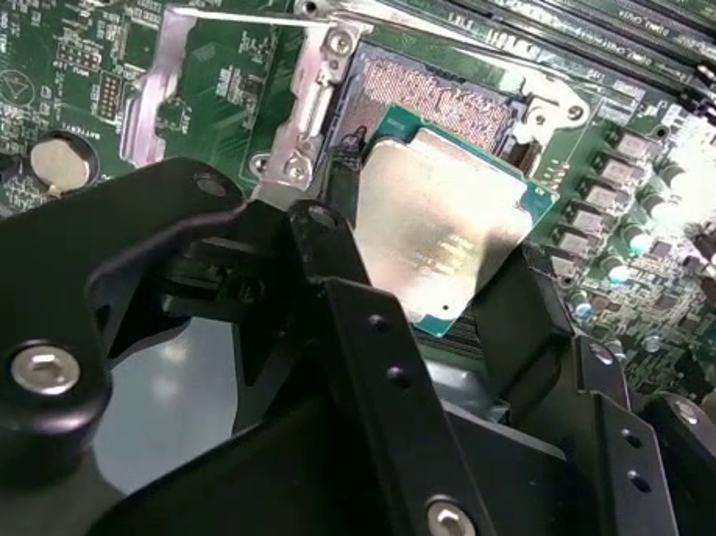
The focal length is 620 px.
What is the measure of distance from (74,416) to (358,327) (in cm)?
3.8

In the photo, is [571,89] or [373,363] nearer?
[373,363]

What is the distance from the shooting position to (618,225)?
0.228 meters

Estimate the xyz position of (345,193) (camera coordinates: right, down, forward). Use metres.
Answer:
(-0.003, -0.016, 0.132)

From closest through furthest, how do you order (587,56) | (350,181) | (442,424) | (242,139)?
(442,424) < (350,181) < (587,56) < (242,139)

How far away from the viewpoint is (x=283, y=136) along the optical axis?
20.0 centimetres

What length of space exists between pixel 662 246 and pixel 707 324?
48 millimetres

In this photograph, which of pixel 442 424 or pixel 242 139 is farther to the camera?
pixel 242 139

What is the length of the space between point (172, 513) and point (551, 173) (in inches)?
7.39

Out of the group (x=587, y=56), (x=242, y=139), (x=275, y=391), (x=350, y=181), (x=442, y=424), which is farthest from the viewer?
(x=242, y=139)

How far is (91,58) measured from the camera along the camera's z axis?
0.664 feet

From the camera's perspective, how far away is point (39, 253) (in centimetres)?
7.8

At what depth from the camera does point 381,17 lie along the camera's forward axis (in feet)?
0.618

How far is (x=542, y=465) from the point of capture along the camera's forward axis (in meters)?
0.091

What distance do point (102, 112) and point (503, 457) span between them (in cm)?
18.2

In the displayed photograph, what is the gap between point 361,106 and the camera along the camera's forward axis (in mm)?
203

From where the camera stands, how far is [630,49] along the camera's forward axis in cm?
19.1

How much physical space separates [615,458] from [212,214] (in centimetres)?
7.3

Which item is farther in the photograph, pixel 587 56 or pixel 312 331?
pixel 587 56

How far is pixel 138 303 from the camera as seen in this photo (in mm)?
103

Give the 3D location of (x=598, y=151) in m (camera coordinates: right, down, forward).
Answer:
(0.085, -0.041, 0.213)

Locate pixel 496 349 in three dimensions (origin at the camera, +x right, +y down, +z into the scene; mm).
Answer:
(33, 19, 144)

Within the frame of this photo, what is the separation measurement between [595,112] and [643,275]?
73mm
